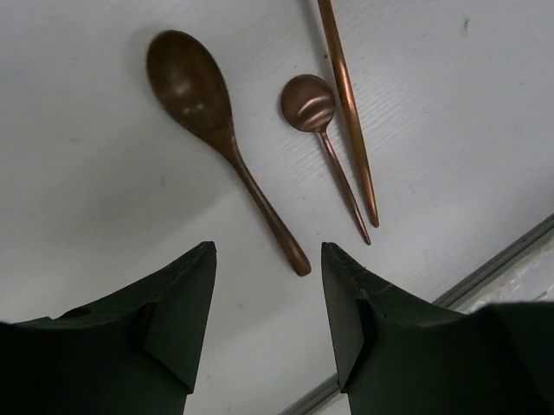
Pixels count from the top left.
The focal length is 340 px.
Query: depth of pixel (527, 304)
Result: 34 mm
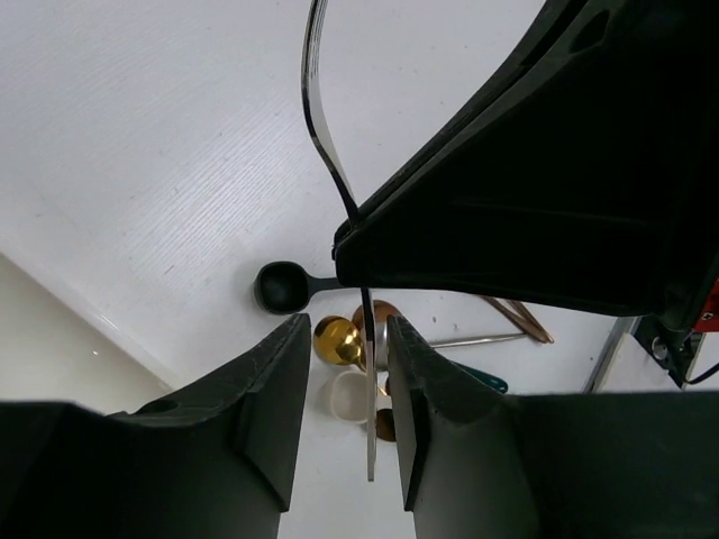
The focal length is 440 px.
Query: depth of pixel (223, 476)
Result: 64 mm
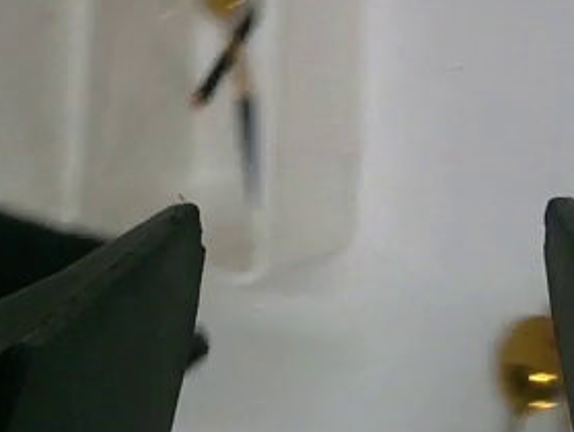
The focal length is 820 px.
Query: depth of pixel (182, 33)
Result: 534 mm
